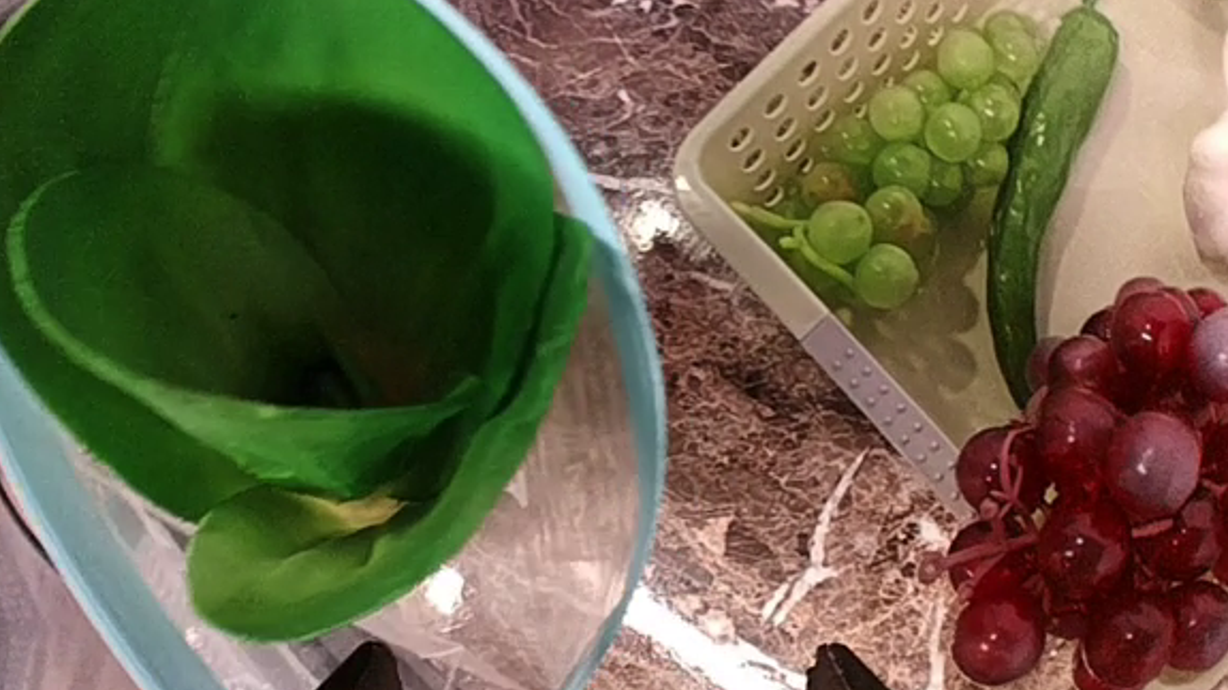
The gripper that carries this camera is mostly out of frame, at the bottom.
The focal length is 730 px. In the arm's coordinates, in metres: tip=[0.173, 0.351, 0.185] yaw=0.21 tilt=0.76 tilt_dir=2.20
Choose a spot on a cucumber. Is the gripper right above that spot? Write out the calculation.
Cucumber: at (1075, 75)
Spot straight below the gripper: (782, 559)
Offset right in the image ~ 0.122 m
Offset up in the image ~ 0.156 m
Image right, in the arm's axes = (cos(yaw), sin(yaw)) = (cos(0.21), sin(0.21)) = (0.978, 0.208)
Image up, in the arm's axes = (-sin(yaw), cos(yaw)) = (-0.208, 0.978)
Move = offset right * image right + offset up * image up = 0.122 * (0.978, 0.208) + 0.156 * (-0.208, 0.978) = (0.087, 0.178) m
Target = tip + move = (0.173, 0.351) + (0.087, 0.178) = (0.260, 0.529) m
Length of the move = sqrt(0.087**2 + 0.178**2) = 0.198 m
Lined up (within 0.02 m)? 0.198 >= 0.02, so no
